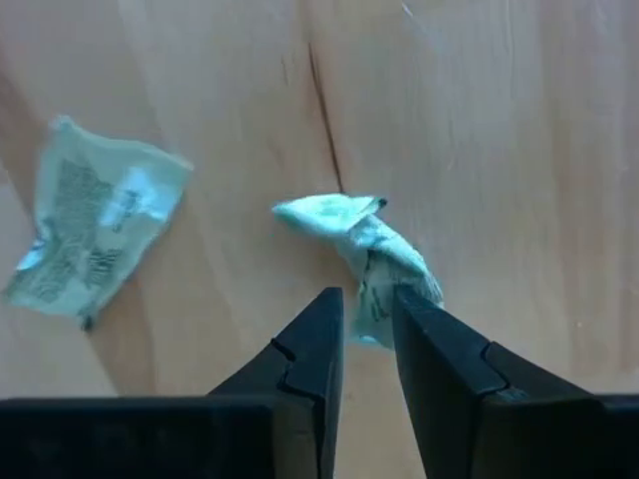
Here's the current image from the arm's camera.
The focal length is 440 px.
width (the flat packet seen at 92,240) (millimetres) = 29
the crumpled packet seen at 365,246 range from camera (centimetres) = 10.6
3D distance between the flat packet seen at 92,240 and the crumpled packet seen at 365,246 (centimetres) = 6.9
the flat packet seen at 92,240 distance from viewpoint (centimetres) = 11.0
